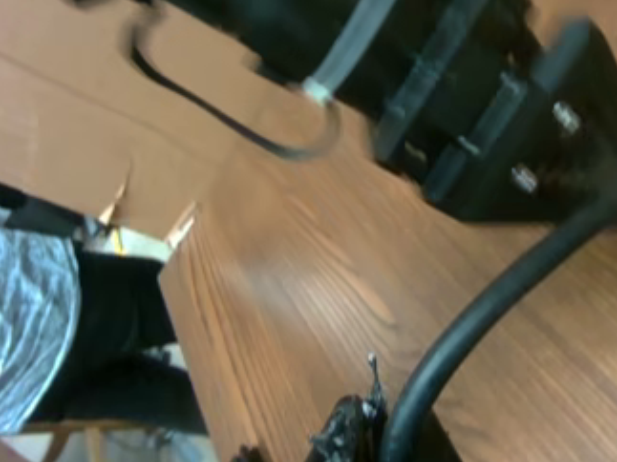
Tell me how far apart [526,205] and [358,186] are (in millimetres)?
477

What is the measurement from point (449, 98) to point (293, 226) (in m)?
0.558

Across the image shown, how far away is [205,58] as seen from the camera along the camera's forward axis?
2.781ft

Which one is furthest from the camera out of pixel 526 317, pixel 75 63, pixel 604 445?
pixel 75 63

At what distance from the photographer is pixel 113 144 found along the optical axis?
88.6cm

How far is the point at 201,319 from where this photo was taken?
0.829m

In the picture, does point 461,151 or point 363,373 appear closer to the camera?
point 461,151

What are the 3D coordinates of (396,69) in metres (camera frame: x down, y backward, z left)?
(-0.051, -0.190, -0.028)

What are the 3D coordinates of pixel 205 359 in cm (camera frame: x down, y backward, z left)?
(15.6, -78.6, 12.1)

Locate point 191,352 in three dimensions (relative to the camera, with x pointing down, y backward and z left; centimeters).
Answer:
(15.2, -81.7, 14.2)

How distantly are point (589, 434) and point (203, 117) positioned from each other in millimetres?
681

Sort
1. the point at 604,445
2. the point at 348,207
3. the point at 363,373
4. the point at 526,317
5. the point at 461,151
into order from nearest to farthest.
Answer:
1. the point at 461,151
2. the point at 604,445
3. the point at 526,317
4. the point at 363,373
5. the point at 348,207

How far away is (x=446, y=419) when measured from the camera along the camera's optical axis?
18.66 inches

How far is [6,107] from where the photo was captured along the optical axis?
820 millimetres

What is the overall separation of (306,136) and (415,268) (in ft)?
0.956

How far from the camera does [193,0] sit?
196 millimetres

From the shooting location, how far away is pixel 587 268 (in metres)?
0.420

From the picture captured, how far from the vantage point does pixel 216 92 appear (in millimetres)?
881

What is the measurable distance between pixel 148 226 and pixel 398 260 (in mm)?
511

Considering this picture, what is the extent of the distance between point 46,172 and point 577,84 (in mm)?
827

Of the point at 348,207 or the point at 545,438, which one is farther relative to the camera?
the point at 348,207

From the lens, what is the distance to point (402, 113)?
190 millimetres
